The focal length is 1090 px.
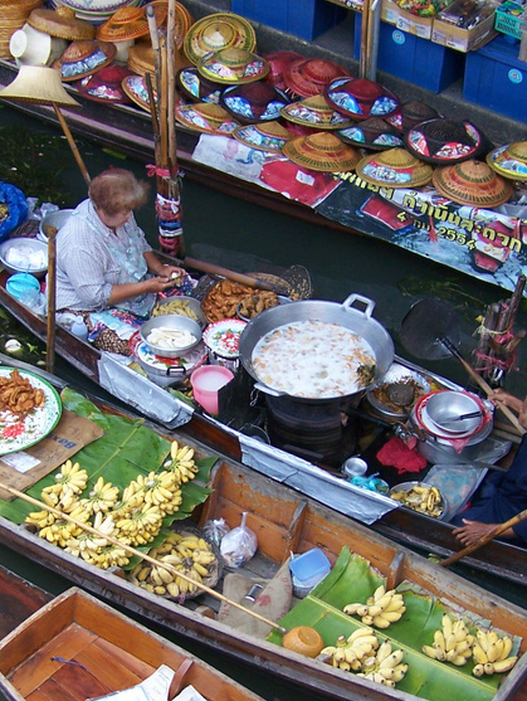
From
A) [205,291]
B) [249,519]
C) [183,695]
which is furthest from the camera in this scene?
[205,291]

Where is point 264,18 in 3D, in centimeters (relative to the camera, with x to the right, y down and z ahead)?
(0, -279, 959)

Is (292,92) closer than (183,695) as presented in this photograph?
No

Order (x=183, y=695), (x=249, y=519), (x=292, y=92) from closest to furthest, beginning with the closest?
(x=183, y=695) < (x=249, y=519) < (x=292, y=92)

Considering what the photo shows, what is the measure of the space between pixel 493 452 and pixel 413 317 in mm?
1013

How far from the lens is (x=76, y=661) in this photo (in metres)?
5.45

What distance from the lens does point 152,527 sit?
226 inches

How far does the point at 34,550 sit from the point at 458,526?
2313 millimetres

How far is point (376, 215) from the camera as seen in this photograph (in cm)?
813

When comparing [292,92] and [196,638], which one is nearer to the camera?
[196,638]

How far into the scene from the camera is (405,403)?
649 cm

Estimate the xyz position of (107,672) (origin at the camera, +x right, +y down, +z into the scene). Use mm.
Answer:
(-800, 1649, 5430)

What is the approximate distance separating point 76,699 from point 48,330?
247 cm

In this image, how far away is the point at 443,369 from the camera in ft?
24.9

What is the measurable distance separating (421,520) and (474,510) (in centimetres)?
29

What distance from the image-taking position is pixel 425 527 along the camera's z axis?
590cm

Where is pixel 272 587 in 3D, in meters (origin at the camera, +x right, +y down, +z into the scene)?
(0.05, 1.24, 5.64)

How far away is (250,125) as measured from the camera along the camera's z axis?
8.65 metres

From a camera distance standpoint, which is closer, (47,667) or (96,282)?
(47,667)

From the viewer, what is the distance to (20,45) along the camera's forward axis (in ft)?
30.0

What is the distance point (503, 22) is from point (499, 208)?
1452mm

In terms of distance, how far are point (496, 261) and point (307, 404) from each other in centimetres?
243

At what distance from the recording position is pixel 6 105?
32.5ft
